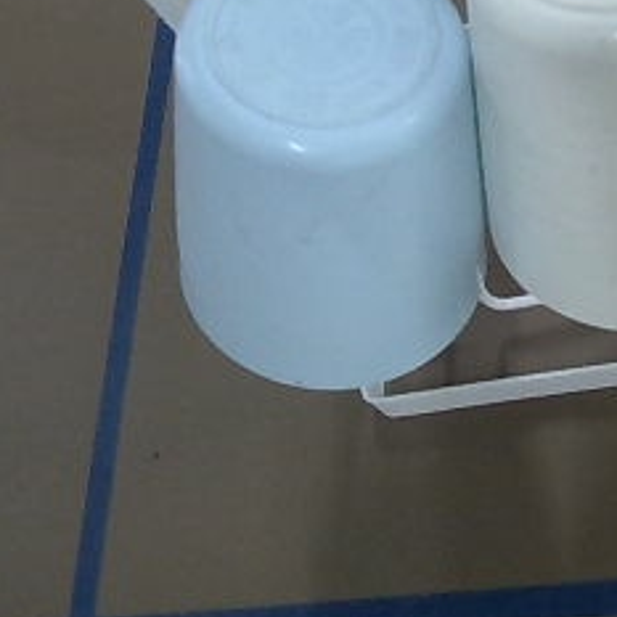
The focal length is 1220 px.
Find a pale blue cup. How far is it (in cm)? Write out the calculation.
Location: (327, 112)
Edge pixels: (176, 164), (477, 164)
Apparent span = 477 - 176 = 301 px
Actual span ≈ 6.1 cm
Distance from the camera = focal length · actual span / apparent span = 1220 · 6.1 / 301 = 24.7 cm
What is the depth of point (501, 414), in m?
0.36
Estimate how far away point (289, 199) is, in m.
0.23
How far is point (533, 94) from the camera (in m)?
0.22
